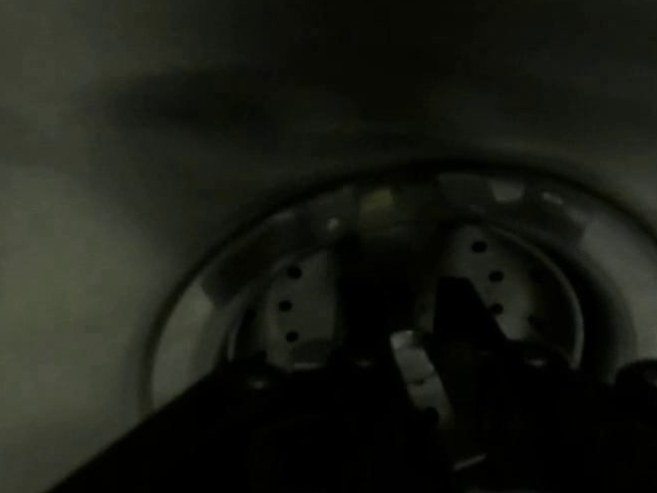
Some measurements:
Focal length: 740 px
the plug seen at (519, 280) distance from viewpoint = 14.9 cm.
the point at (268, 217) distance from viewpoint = 12.9 cm.
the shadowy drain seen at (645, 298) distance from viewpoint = 14.6 cm.
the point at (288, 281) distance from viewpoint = 14.3 cm.
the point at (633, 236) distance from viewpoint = 13.7 cm.
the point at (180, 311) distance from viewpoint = 13.9 cm.
